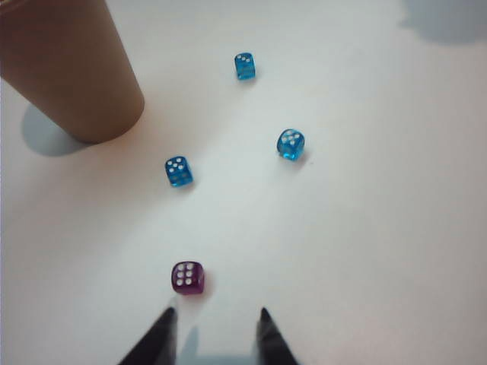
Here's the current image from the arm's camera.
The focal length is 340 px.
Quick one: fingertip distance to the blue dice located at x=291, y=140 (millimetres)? The gap from the gripper tips to the blue dice located at x=291, y=140 is around 108 mm.
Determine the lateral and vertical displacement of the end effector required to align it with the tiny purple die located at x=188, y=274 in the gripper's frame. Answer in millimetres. Aligning the claw with the tiny purple die located at x=188, y=274 in gripper coordinates takes 18 mm left and 28 mm down.
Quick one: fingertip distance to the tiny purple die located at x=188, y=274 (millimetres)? The gap from the gripper tips to the tiny purple die located at x=188, y=274 is around 58 mm.
